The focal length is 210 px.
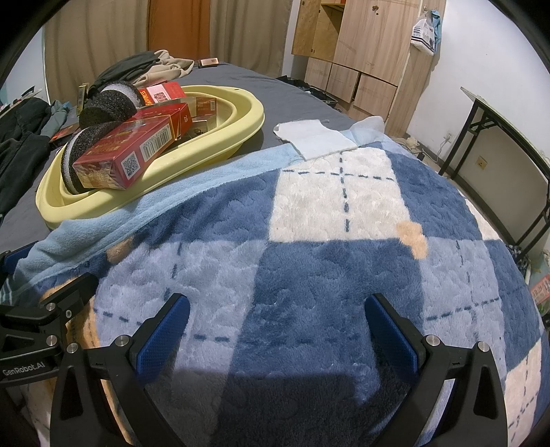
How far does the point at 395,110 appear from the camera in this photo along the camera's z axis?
125.1 cm

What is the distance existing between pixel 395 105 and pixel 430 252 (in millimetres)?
1683

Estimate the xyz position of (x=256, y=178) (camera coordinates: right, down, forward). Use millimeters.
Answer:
(-16, -42, 154)

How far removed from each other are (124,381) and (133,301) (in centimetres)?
6.8

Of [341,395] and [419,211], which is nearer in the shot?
[341,395]

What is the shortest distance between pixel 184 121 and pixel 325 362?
18.8 cm

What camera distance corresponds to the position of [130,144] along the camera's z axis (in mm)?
95

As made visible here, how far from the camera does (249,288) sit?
108 millimetres

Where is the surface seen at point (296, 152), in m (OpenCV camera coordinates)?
(0.017, -0.075, 0.181)

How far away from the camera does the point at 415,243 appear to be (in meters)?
0.12

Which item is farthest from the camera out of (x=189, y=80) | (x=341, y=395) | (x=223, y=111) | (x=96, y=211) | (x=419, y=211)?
(x=189, y=80)

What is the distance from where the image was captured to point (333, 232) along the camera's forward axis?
0.425 ft

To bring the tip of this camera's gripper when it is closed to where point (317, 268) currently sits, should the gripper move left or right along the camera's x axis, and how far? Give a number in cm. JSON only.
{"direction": "right", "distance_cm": 2.1}

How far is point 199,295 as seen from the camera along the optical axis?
0.342ft

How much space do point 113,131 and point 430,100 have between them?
6.804 feet

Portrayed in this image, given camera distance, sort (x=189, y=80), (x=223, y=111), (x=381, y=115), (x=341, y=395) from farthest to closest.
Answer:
(x=381, y=115), (x=189, y=80), (x=223, y=111), (x=341, y=395)

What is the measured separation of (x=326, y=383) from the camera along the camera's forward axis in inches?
3.09

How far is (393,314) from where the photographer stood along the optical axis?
0.269 ft

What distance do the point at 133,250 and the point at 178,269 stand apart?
3.8cm

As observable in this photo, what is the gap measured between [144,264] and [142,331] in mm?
57

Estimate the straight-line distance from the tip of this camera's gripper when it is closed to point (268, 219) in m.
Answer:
0.05

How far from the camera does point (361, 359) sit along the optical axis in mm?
85

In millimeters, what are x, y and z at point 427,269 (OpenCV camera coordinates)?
(98, 22, 112)

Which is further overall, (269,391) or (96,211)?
(96,211)

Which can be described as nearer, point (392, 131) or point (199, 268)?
point (199, 268)

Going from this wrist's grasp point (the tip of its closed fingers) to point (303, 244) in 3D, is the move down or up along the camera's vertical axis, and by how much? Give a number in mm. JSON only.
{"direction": "up", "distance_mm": 31}

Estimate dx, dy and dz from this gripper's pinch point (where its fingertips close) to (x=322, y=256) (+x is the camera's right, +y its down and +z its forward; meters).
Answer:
(0.025, -0.024, -0.009)
